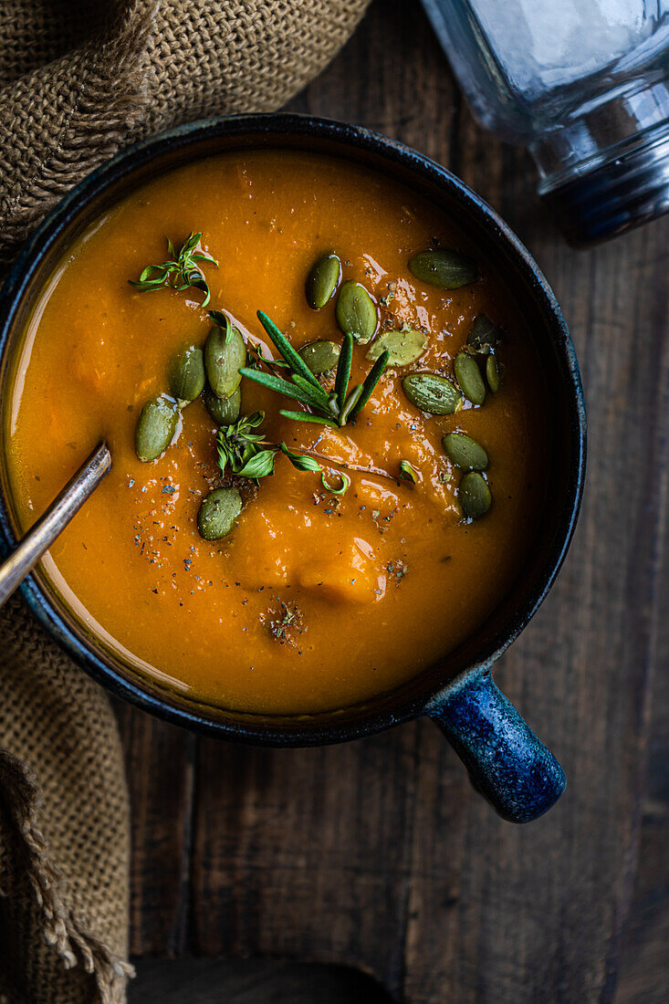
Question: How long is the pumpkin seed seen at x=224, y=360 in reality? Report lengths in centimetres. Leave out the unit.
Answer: 1.8

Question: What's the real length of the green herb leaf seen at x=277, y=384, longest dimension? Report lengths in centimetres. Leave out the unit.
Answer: 1.8

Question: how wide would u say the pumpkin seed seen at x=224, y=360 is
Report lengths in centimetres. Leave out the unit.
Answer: 0.9

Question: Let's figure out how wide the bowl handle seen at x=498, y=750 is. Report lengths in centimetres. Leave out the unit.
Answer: 1.7

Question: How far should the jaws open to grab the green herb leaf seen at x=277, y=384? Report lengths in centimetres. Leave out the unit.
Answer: 0.3

